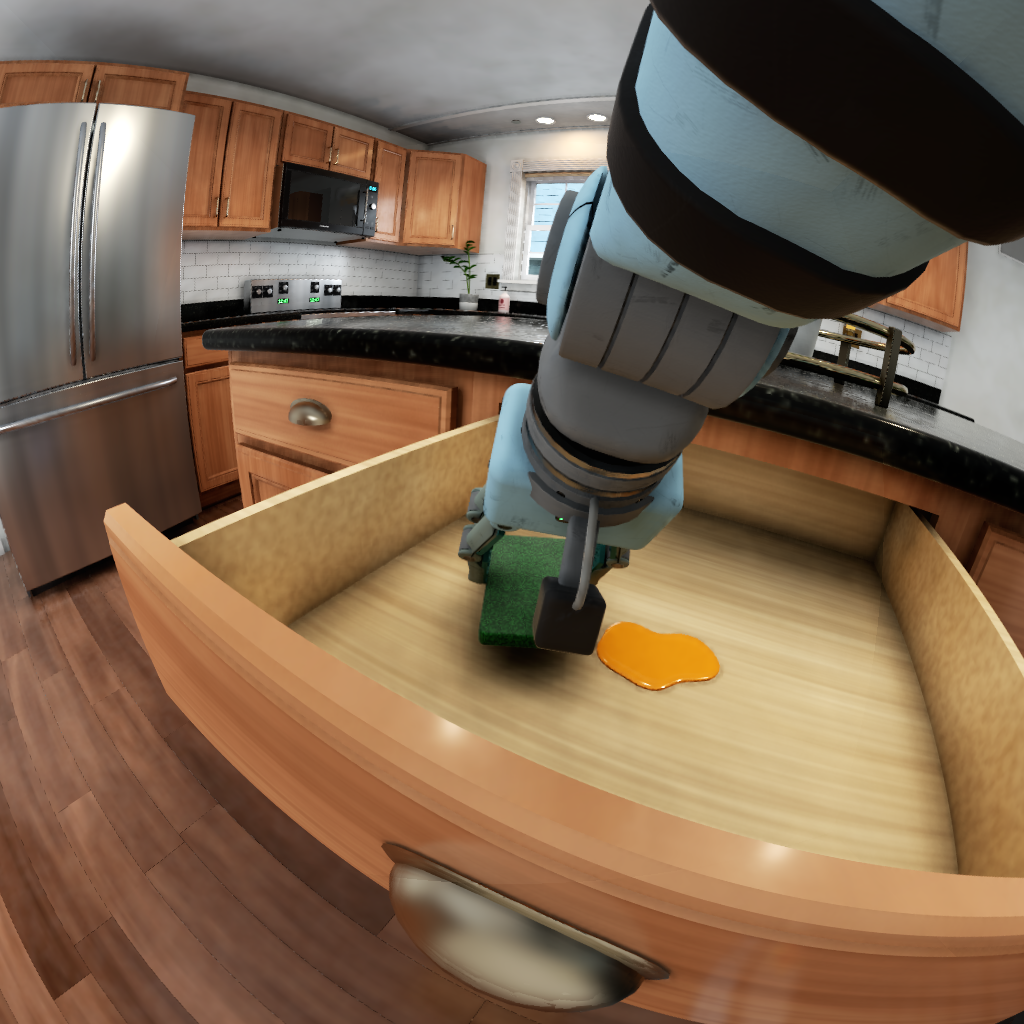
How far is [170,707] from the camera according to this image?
96.3cm

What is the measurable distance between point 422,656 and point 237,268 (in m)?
2.924

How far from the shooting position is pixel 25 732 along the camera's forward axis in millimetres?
698

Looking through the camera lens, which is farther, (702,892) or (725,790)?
(725,790)

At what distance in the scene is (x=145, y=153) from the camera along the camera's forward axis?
3.304 feet

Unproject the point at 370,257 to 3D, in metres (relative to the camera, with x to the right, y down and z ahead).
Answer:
(-1.073, -1.930, 3.127)

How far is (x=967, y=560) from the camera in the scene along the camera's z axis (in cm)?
32.5

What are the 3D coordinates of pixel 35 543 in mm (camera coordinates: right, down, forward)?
(-1748, 116, 1105)

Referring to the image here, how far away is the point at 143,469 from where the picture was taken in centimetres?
148.9

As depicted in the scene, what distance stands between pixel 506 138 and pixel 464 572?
12.640ft

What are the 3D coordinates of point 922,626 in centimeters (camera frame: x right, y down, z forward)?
(35.2, 9.8, 29.0)

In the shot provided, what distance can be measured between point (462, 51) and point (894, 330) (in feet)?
8.576

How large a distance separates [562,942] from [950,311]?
10.687 ft

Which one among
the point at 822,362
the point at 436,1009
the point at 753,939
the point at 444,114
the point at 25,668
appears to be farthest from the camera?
the point at 444,114

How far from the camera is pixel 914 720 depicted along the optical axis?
0.230m

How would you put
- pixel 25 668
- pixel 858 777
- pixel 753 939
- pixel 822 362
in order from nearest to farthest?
pixel 753 939
pixel 858 777
pixel 822 362
pixel 25 668

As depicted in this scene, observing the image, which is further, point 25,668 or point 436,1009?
point 25,668

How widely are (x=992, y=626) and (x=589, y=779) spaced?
0.281m

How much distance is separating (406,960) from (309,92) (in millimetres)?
3850

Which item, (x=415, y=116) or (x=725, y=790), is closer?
(x=725, y=790)

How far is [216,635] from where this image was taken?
0.135 metres

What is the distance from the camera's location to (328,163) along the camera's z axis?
215.9 cm

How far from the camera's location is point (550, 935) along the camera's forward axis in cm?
9.4
